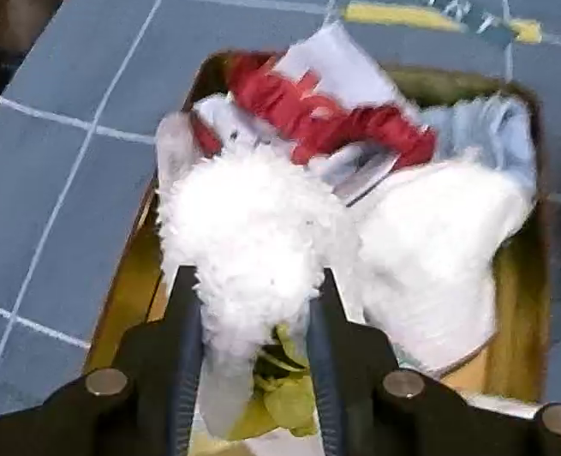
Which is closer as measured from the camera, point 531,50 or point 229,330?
point 229,330

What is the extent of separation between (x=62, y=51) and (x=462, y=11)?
0.919ft

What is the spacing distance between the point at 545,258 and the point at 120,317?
0.179 metres

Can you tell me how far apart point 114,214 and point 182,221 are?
0.173 metres

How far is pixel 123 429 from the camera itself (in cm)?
7.7

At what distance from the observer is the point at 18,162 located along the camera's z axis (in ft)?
0.967

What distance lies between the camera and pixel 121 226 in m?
0.279

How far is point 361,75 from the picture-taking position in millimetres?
233

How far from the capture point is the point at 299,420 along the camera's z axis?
0.130 m

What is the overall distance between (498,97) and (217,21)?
19.7 cm

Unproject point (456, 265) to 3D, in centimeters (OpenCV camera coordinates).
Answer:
(6.4, 1.5, 18.5)

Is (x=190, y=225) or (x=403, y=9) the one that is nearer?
(x=190, y=225)

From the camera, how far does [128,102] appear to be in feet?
1.027

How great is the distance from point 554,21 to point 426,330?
255 millimetres

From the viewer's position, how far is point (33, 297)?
26.4cm

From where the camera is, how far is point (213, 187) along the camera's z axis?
12.8 cm

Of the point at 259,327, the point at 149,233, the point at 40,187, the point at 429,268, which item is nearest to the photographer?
the point at 259,327

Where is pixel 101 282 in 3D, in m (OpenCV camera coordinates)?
(-0.093, 0.031, 0.266)

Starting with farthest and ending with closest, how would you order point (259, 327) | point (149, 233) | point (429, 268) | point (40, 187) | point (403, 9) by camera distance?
point (403, 9)
point (40, 187)
point (149, 233)
point (429, 268)
point (259, 327)

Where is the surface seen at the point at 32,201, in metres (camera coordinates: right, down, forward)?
(-0.146, -0.012, 0.286)

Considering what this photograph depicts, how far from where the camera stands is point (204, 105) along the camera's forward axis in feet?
0.794

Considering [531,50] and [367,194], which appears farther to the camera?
[531,50]

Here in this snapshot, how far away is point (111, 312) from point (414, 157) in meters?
0.137
